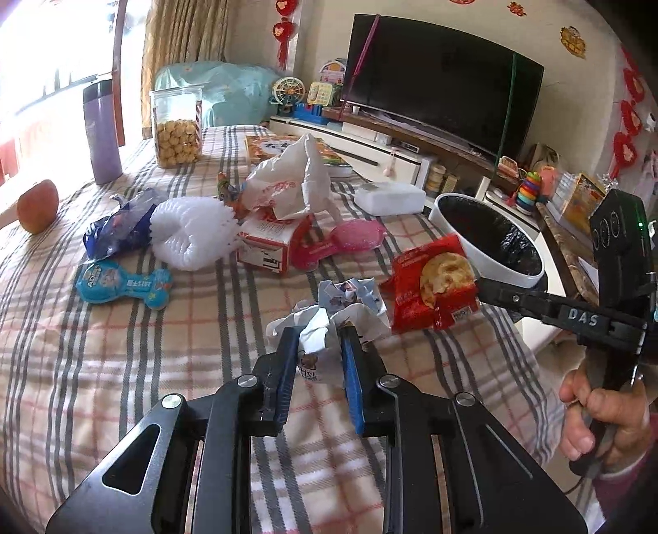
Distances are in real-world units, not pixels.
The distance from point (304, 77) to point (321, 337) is 225.2 cm.
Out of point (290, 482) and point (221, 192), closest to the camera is point (290, 482).
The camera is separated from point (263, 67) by 158.1 cm.
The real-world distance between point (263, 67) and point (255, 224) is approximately 217.1 cm.
